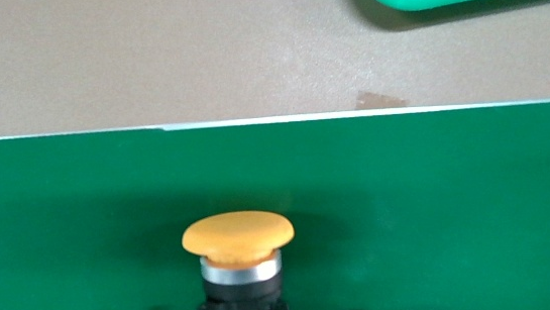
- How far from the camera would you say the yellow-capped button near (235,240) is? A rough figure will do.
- It's 5 inches away.
